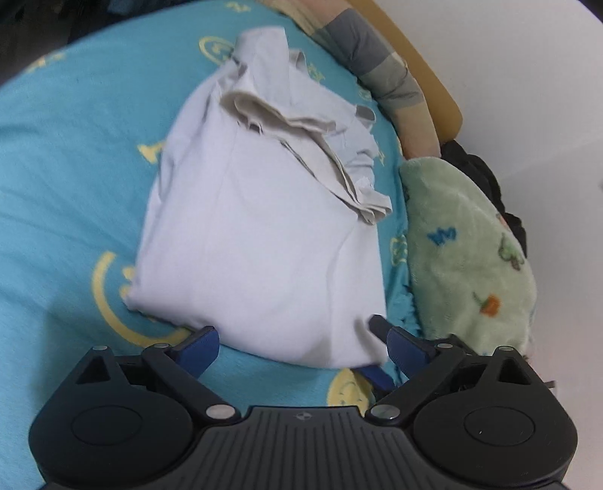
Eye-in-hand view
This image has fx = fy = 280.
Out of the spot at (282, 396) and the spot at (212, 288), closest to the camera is the spot at (212, 288).
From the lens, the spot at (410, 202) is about 47.6cm away.
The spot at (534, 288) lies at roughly 42.1cm from the camera.
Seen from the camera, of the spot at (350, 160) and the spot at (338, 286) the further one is the spot at (350, 160).
